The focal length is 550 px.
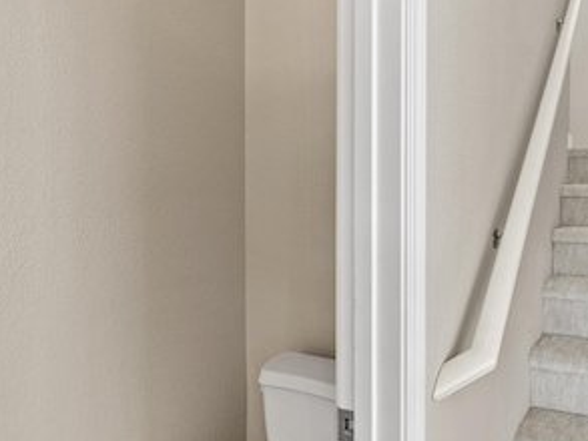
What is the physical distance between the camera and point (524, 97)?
1.49 m

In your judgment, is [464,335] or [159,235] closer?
[464,335]

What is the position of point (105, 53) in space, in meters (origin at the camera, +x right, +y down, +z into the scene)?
(-0.52, -0.48, 1.67)

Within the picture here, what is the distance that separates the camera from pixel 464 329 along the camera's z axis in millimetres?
1064

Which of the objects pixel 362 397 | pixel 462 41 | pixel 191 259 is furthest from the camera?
pixel 191 259

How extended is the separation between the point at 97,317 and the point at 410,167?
117 centimetres

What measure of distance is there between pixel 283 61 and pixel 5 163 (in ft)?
3.26

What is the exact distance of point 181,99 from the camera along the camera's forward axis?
1.89m

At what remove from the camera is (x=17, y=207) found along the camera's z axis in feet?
4.86

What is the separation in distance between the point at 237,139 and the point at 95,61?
59 centimetres

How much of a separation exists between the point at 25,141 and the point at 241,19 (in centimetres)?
95

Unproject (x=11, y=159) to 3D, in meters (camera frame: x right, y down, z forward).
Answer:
(-0.67, -0.15, 1.47)

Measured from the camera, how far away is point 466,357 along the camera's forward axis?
91 centimetres

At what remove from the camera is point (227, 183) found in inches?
81.1

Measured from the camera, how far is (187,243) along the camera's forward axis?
6.27ft

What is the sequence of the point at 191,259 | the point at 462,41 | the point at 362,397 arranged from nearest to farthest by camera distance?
the point at 362,397 < the point at 462,41 < the point at 191,259

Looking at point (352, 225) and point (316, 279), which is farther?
point (316, 279)

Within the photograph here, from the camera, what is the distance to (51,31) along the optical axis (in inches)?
60.6

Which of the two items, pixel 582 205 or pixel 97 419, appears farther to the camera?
pixel 582 205

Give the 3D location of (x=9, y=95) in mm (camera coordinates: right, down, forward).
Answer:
(-674, -307, 1458)

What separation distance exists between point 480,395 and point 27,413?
3.68 feet

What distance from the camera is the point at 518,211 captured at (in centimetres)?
117

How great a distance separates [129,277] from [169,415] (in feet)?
1.57
